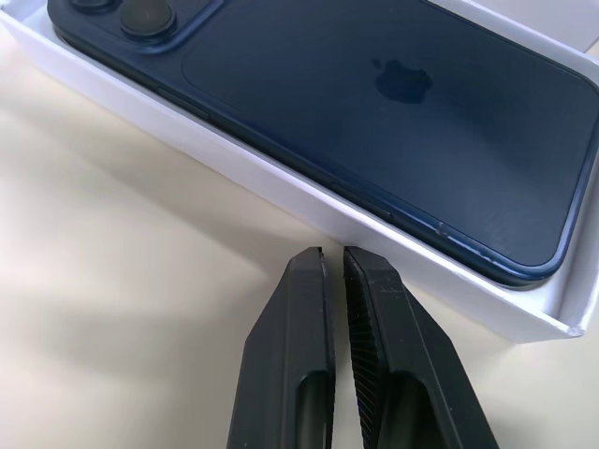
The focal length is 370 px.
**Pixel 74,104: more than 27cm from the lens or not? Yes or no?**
no

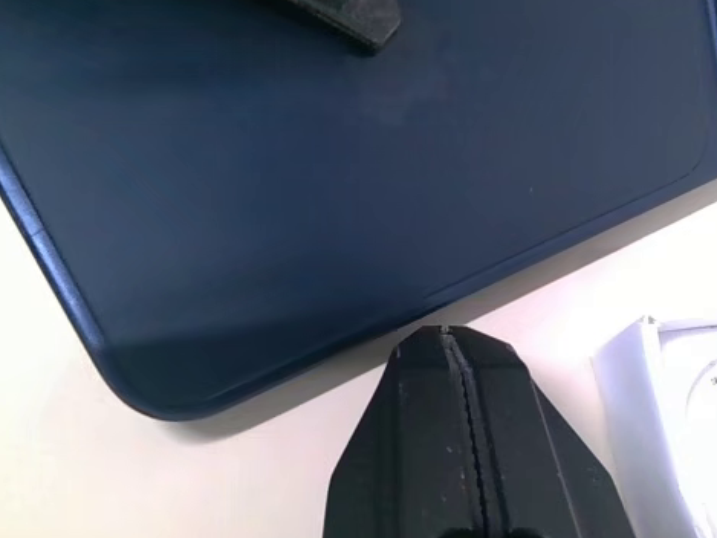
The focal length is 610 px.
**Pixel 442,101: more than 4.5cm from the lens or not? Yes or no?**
yes

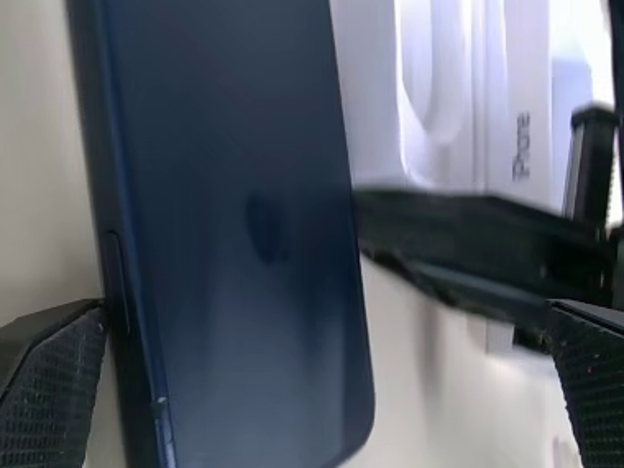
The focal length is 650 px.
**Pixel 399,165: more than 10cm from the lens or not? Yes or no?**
yes

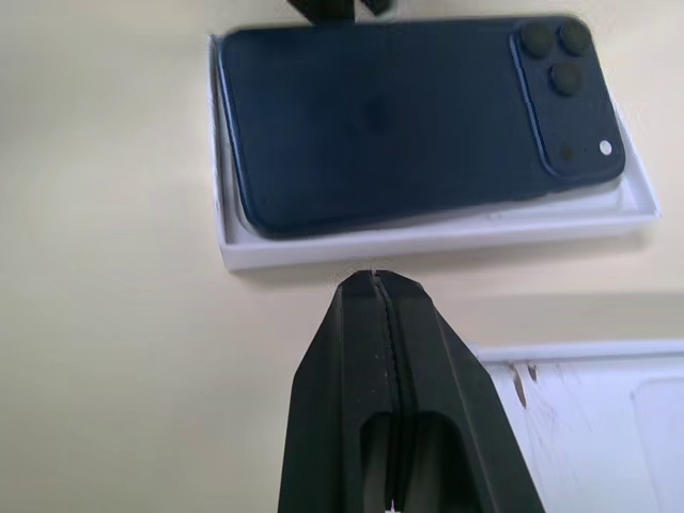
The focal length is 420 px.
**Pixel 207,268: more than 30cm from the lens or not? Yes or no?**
no

